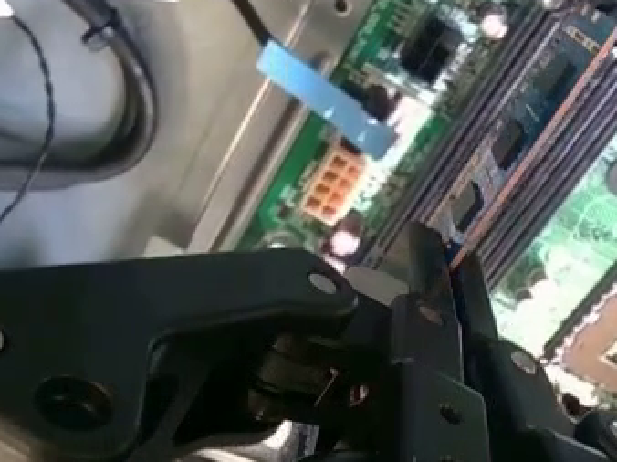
The ram at [543, 106] is how far from the camera (cm)? Answer: 17.0 centimetres
is point [409, 377] more distant from the lens than point [550, 258] Answer: nope
Estimate the camera's range to point [570, 318]. (in cm) Answer: 20.4 centimetres
How far are the ram at [543, 106] and point [570, 318] from each other (cm)? Answer: 6.8 centimetres
How far do you reckon point [378, 159] is from point [522, 130] (cm)? Answer: 3.6 centimetres
Find the real distance, not the image one, between point [550, 258] and point [283, 271]. (in cm) Answer: 11.2 centimetres
Could you estimate how far point [378, 159] is from the camera (cm)? Answer: 18.2 centimetres
